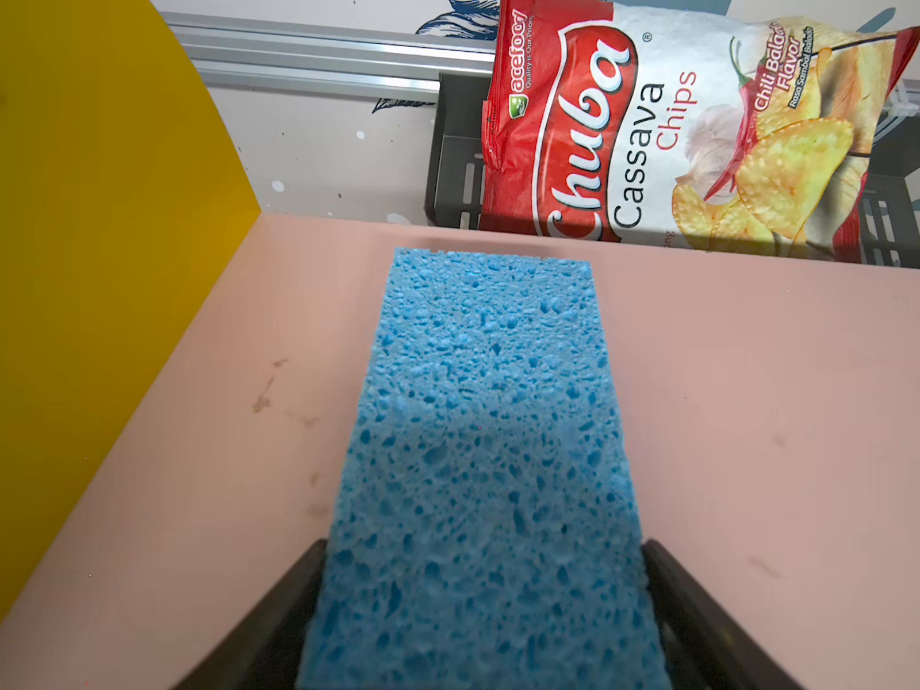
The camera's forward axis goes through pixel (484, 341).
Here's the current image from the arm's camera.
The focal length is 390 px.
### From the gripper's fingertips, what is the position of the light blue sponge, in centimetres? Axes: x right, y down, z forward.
(-0.5, -3.2, 1.3)

